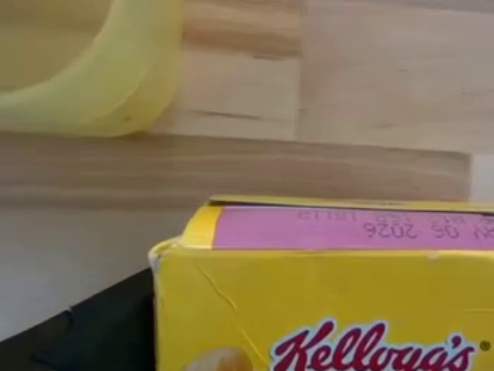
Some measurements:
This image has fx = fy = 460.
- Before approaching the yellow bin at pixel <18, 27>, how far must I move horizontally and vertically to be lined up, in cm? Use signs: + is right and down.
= -9.4, -5.6
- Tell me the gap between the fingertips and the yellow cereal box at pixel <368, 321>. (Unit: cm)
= 3.6
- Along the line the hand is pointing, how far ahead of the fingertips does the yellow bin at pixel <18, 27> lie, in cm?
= 4.3
